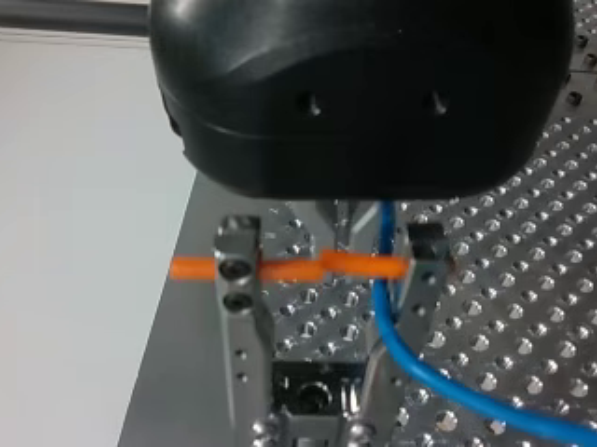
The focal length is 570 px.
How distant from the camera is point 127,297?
0.29m

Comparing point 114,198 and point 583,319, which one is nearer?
point 583,319

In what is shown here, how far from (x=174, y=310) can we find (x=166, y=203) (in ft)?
0.31

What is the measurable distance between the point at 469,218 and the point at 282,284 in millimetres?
117

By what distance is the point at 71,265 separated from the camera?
306 millimetres

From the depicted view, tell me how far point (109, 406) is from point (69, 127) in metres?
0.24

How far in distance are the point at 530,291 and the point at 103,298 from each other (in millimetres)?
217

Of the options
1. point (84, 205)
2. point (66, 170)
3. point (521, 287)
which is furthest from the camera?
point (66, 170)

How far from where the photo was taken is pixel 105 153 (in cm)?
38.5

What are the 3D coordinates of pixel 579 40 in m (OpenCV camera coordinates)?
(0.236, -0.154, 0.483)

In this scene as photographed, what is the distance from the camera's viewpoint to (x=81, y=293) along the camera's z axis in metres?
0.29

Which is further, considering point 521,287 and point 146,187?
point 146,187

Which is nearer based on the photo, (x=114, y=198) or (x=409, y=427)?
(x=409, y=427)

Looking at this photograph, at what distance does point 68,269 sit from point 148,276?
4.4cm

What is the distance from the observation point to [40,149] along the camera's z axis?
1.263 ft

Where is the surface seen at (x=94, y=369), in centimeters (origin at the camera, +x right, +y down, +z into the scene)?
(-9.3, 6.7, 25.7)

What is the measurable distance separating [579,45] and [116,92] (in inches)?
14.88

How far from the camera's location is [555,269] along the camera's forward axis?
301 millimetres

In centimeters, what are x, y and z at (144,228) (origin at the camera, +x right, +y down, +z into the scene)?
(-8.9, 0.3, 32.8)

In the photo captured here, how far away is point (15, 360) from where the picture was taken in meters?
0.26

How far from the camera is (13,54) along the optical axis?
48.9 cm

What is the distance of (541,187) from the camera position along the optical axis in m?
0.34

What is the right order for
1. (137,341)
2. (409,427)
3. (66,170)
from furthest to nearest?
(66,170), (137,341), (409,427)
